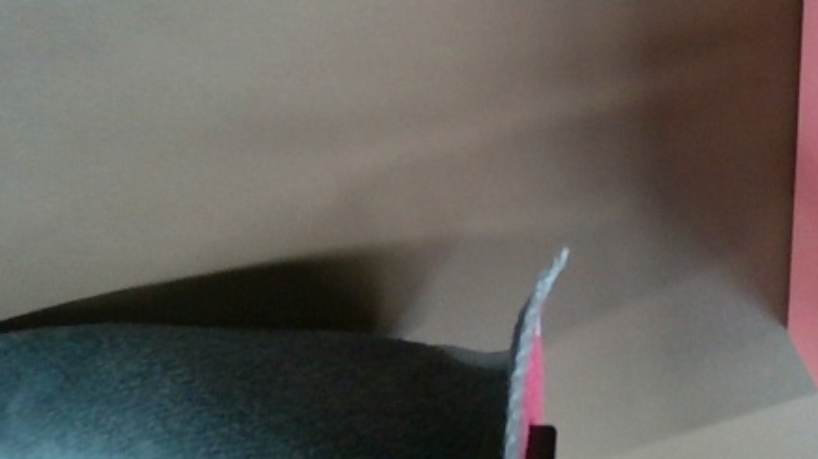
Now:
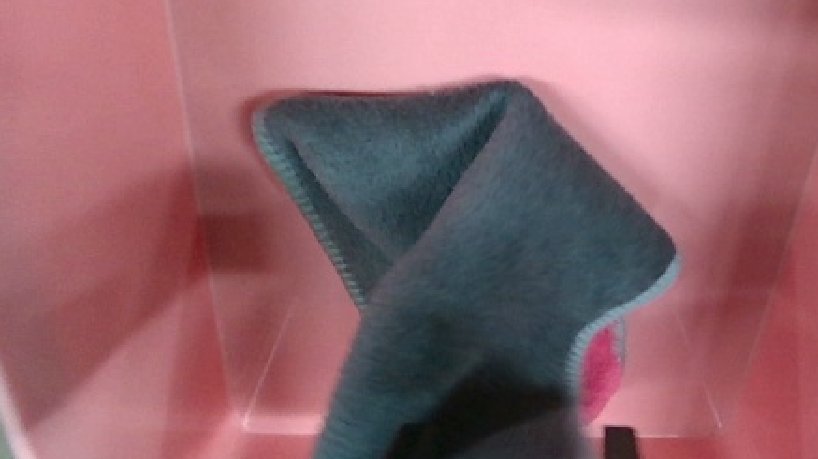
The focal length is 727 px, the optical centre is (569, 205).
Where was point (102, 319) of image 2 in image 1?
out of view
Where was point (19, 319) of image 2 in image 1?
out of view
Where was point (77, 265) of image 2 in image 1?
out of view
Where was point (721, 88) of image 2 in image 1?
out of view
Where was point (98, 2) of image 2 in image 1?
out of view
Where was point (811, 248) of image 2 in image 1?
out of view
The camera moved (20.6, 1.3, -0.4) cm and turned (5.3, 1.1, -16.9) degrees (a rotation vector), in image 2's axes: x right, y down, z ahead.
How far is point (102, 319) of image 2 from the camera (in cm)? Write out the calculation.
Same point in image 1: out of view, so can't triangulate
Depth by eye ~ 19.6 cm
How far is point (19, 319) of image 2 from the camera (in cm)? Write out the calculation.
Same point in image 1: out of view, so can't triangulate
Depth by eye ~ 16.3 cm
